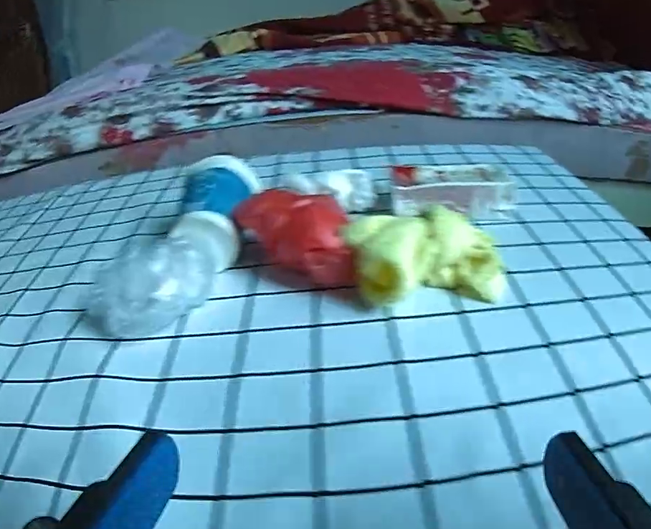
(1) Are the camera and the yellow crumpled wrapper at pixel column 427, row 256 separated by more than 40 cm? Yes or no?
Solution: no
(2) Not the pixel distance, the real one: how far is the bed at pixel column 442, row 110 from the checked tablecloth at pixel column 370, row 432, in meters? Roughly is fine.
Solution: 0.52 m
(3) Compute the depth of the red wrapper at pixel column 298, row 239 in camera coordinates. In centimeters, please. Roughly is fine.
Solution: 28 cm
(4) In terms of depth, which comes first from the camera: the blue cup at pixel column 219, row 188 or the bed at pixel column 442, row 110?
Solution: the blue cup
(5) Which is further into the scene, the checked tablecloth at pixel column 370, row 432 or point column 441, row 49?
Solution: point column 441, row 49
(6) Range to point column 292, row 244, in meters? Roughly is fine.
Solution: 0.28 m
